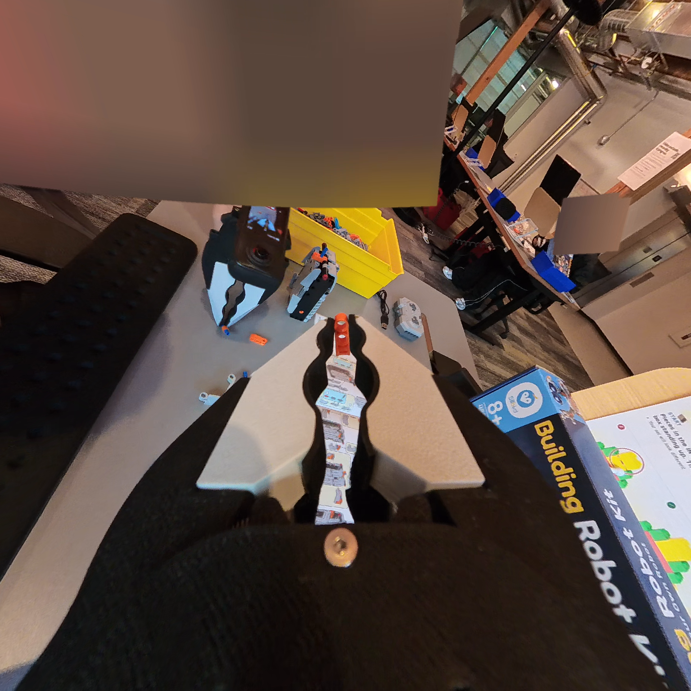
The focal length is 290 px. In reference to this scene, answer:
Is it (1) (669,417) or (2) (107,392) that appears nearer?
(2) (107,392)

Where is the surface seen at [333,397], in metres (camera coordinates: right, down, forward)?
(-0.018, 0.077, 0.425)

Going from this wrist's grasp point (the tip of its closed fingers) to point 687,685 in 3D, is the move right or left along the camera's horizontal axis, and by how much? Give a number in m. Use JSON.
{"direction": "right", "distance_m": 0.224}

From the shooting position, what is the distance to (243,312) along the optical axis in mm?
379

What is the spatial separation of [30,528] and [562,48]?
25.527ft

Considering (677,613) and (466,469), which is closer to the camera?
(466,469)

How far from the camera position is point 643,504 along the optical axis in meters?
0.327

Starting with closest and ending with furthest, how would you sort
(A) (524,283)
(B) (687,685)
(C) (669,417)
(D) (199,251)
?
(B) (687,685)
(C) (669,417)
(D) (199,251)
(A) (524,283)

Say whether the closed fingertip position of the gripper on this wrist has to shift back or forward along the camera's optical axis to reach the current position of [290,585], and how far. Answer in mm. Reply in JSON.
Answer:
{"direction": "back", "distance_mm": 107}

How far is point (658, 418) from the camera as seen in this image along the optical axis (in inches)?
13.70

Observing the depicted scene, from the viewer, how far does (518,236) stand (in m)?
2.337

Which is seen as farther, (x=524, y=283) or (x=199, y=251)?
(x=524, y=283)

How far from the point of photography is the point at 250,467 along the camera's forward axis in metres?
0.068

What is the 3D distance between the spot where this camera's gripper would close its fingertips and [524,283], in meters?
2.587

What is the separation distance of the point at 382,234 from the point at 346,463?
21.19 inches

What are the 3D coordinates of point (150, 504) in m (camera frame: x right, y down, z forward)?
(-0.040, 0.033, 0.060)

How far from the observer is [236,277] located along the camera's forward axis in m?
0.252

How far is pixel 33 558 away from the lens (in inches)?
8.26

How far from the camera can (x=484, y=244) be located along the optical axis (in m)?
3.057

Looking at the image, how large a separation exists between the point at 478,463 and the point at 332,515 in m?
0.330

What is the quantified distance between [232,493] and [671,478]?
480 millimetres

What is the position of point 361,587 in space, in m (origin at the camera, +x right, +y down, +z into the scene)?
(0.003, 0.038, 0.045)

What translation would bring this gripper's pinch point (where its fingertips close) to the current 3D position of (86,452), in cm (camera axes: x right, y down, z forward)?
(-22.7, 10.7, 10.3)

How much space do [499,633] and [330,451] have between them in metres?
0.358

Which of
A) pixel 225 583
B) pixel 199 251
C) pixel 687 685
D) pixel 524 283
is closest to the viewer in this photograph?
pixel 225 583

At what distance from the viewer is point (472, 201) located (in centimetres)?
384.4

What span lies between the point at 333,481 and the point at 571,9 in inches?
139.65
